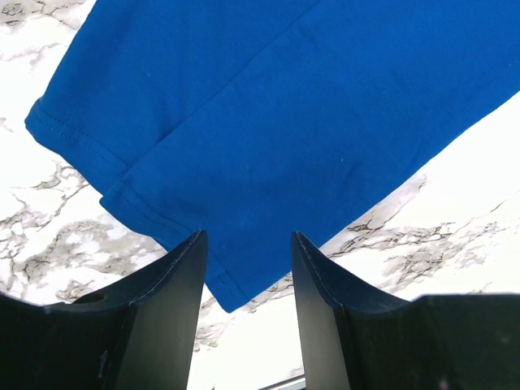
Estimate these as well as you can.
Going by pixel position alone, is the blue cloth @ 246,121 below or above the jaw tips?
above
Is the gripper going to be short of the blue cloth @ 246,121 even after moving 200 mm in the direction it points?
no
